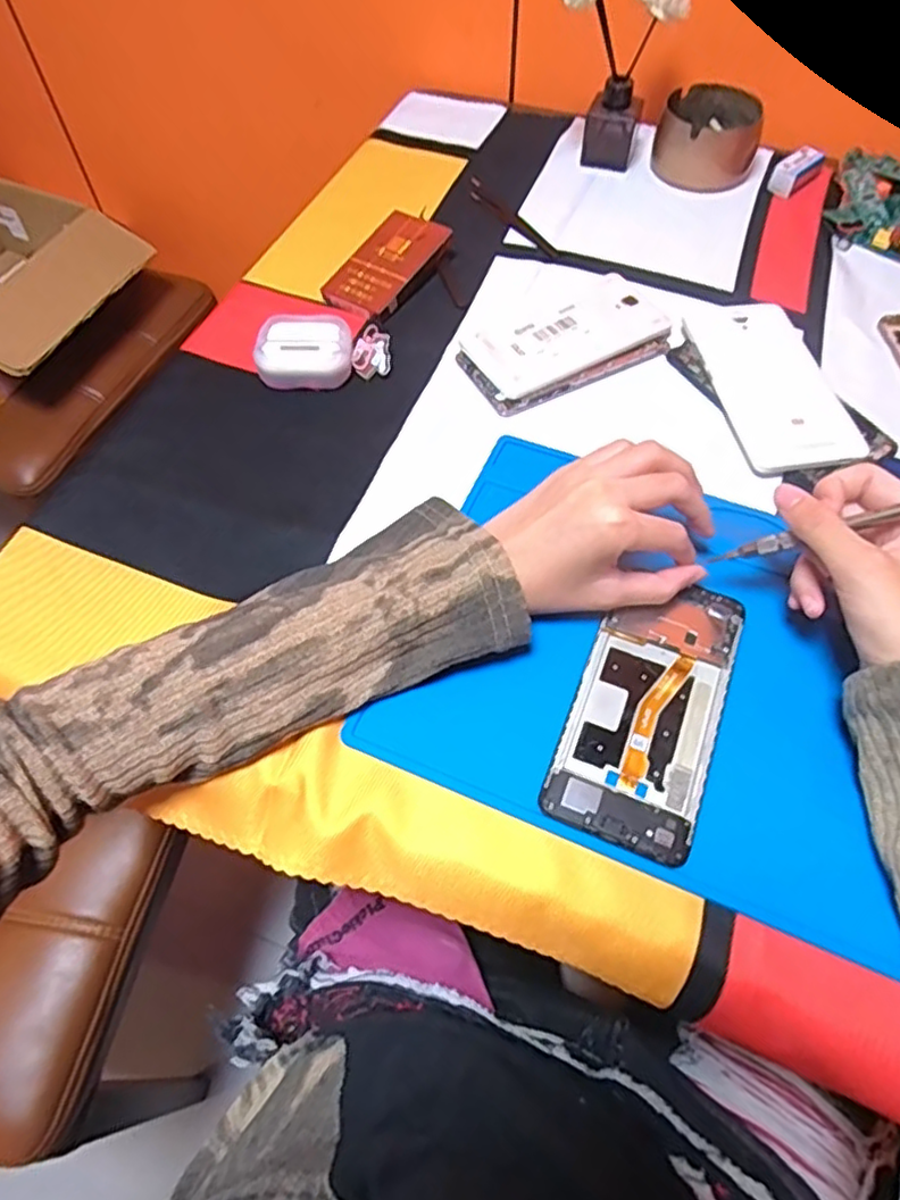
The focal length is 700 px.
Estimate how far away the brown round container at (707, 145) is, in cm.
61.2
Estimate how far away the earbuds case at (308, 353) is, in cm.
49.3
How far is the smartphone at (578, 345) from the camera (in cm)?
50.2
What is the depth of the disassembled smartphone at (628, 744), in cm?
35.6
